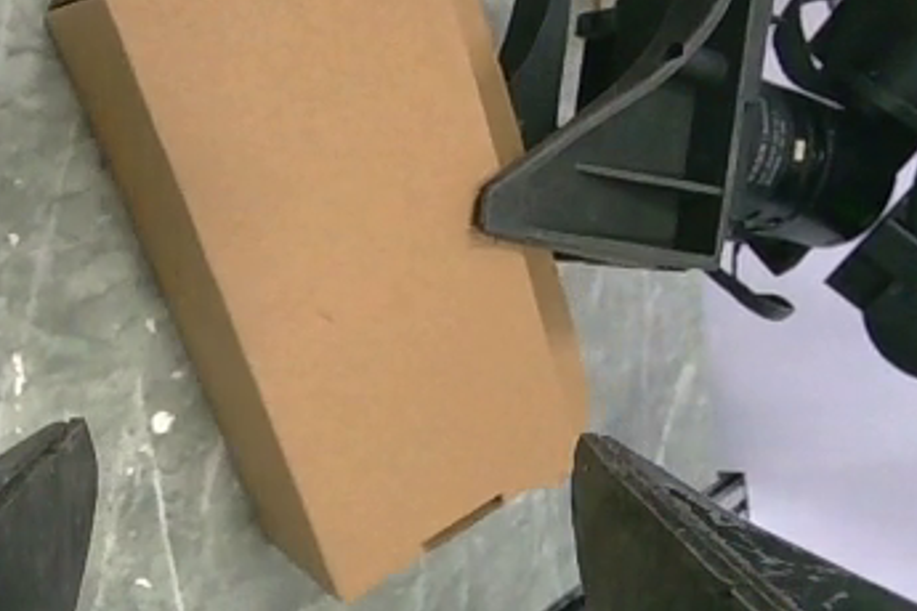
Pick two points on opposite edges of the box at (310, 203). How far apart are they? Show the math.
True span: about 12.0 cm
Endpoints: (155, 270), (514, 117)
Span in pixels = sqrt((514 - 155)^2 + (270 - 117)^2) = 390 px
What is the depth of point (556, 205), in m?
0.304
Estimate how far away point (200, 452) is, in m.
0.322
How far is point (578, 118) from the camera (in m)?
0.307
